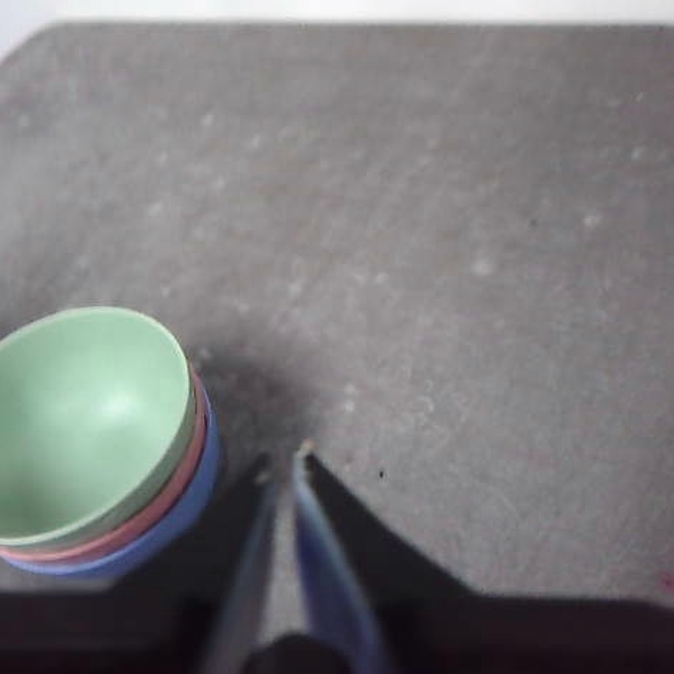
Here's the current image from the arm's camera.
Operator: Required end-effector translation to the blue bowl at (117, 559) (cm)?
Robot: left: 8.9 cm, down: 15.9 cm, forward: 16.4 cm
Operator: I need to center on the green bowl at (59, 434). Shift left or right?
Robot: left
